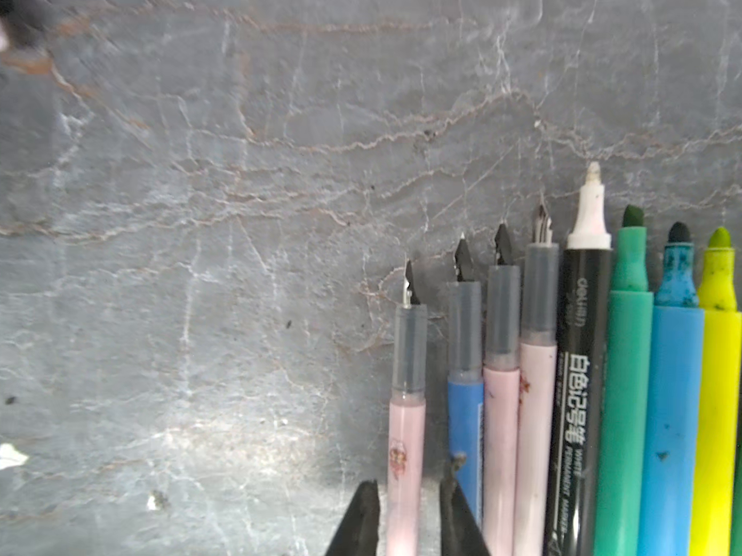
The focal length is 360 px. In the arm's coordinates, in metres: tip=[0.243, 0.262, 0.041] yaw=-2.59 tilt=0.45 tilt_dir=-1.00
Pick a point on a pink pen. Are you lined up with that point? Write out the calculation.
Pink pen: pixel (405, 433)
Spot straight below the gripper: (402, 463)
Offset right in the picture ≈ 0.001 m
Offset up in the picture ≈ 0.010 m
Picture right, in the arm's axes = (cos(yaw), sin(yaw)) = (cos(-2.59), sin(-2.59)) = (-0.852, -0.524)
Picture up, in the arm's axes = (-sin(yaw), cos(yaw)) = (0.524, -0.852)
Move = offset right × picture right + offset up × picture up = 0.001 × (-0.852, -0.524) + 0.010 × (0.524, -0.852) = (0.004, -0.009) m
Goal = tip + move = (0.243, 0.262) + (0.004, -0.009) = (0.247, 0.253) m
Distance to move = √(0.004² + (-0.009)²) = 0.010 m
Lined up (within 0.02 m)? 0.010 < 0.02, so yes
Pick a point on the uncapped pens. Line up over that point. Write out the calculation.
Uncapped pens: pixel (624, 403)
Spot straight below the gripper: (402, 463)
Offset right in the picture ≈ 0.070 m
Offset up in the picture ≈ 0.019 m
Picture right, in the arm's axes = (cos(yaw), sin(yaw)) = (cos(-2.59), sin(-2.59)) = (-0.852, -0.524)
Picture up, in the arm's axes = (-sin(yaw), cos(yaw)) = (0.524, -0.852)
Move = offset right × picture right + offset up × picture up = 0.070 × (-0.852, -0.524) + 0.019 × (0.524, -0.852) = (-0.050, -0.053) m
Goal = tip + move = (0.243, 0.262) + (-0.050, -0.053) = (0.193, 0.209) m
Distance to move = √((-0.050)² + (-0.053)²) = 0.073 m
Already lined up (within 0.02 m)? 0.073 ≥ 0.02, so no
